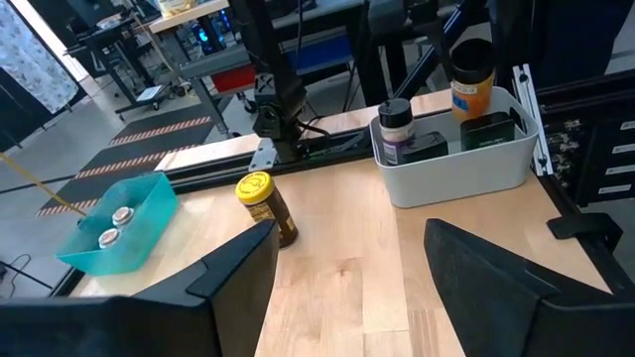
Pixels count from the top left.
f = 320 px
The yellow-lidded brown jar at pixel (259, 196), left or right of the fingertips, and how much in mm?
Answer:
Probably 86 millimeters left.
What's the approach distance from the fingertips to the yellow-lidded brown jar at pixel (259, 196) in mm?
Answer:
272 millimeters or so.
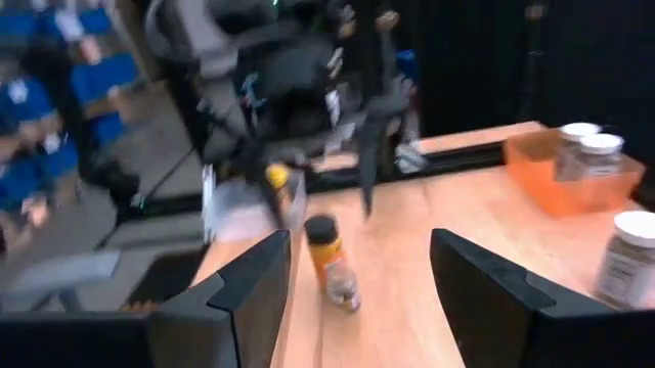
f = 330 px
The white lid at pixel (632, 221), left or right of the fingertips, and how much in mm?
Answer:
Probably 303 millimeters right.
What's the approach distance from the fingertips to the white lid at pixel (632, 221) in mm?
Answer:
209 millimeters or so.
